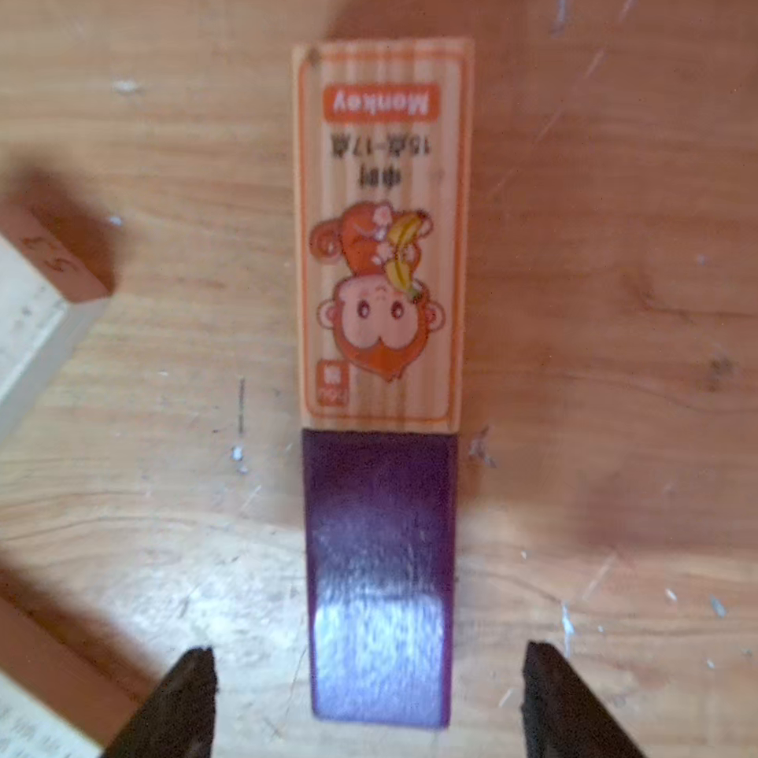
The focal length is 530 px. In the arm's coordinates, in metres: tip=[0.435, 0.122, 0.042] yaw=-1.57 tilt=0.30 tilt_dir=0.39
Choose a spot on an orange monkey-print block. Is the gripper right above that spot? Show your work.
Orange monkey-print block: pixel (382, 234)
Where the gripper would land: (378, 650)
Gap right in the image ≈ 0.000 m
Gap up in the image ≈ 0.073 m
Image right, in the arm's axes = (cos(yaw), sin(yaw)) = (cos(-1.57), sin(-1.57)) = (0.001, -1.000)
Image up, in the arm's axes = (-sin(yaw), cos(yaw)) = (1.000, 0.001)
Move = gap right × image right + gap up × image up = 0.000 × (0.001, -1.000) + 0.073 × (1.000, 0.001) = (0.073, 0.000) m
Target = tip + move = (0.435, 0.122) + (0.073, 0.000) = (0.508, 0.122) m
Distance to move = √(0.073² + 0.000²) = 0.073 m
Lined up (within 0.02 m)? 0.073 ≥ 0.02, so no
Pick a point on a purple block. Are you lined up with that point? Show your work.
Purple block: pixel (380, 568)
Where the gripper would land: (378, 650)
Gap right in the image ≈ 0.000 m
Gap up in the image ≈ 0.016 m
Image right, in the arm's axes = (cos(yaw), sin(yaw)) = (cos(-1.57), sin(-1.57)) = (0.001, -1.000)
Image up, in the arm's axes = (-sin(yaw), cos(yaw)) = (1.000, 0.001)
Move = gap right × image right + gap up × image up = 0.000 × (0.001, -1.000) + 0.016 × (1.000, 0.001) = (0.016, 0.000) m
Target = tip + move = (0.435, 0.122) + (0.016, 0.000) = (0.451, 0.122) m
Distance to move = √(0.016² + 0.000²) = 0.016 m
Lined up (within 0.02 m)? 0.016 < 0.02, so yes
